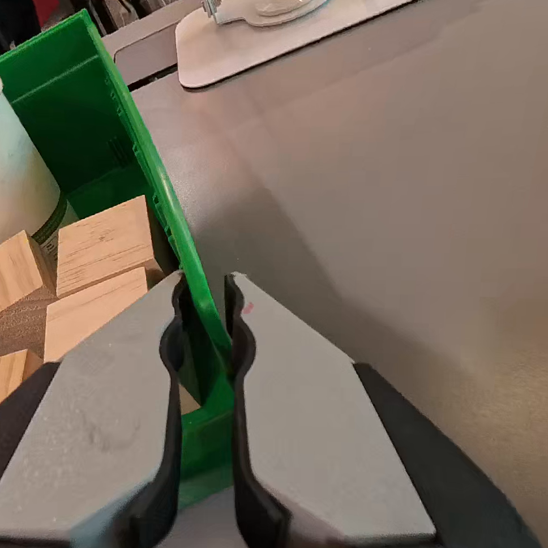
The point at column 292, row 97 appears at a camera distance of thirty-six centimetres.
Comparing how far the point at column 15, row 441 and the point at column 388, row 235 are from the camera, the farther is the point at column 388, row 235.
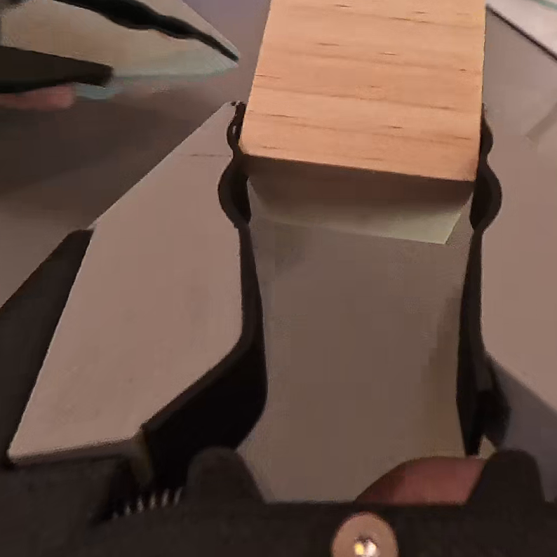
The point at column 197, row 462 appears at a camera distance of seven centimetres.
Comparing how far the point at column 233, row 304 and the point at column 243, row 203 are from the camera, the farther is the point at column 243, row 203.
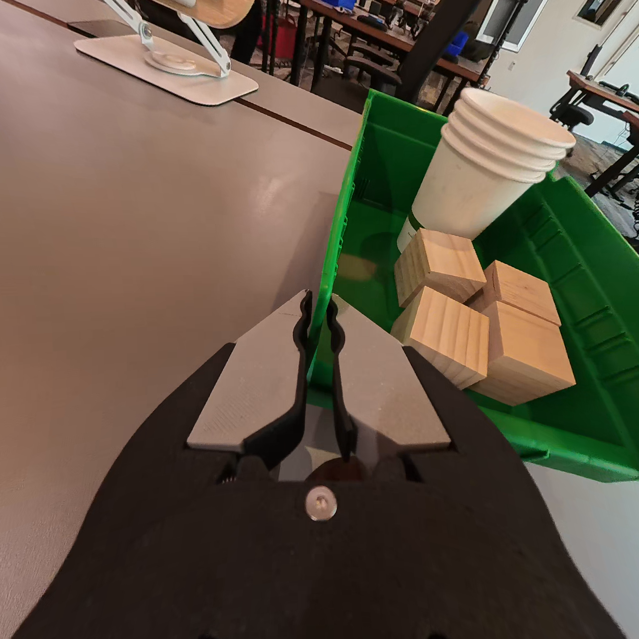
The point at column 523, row 79 appears at a camera distance of four hundred fifty-six centimetres.
Comparing how far the point at column 527, row 363 and the point at column 470, row 194 are from the camera, the farther is the point at column 470, row 194.
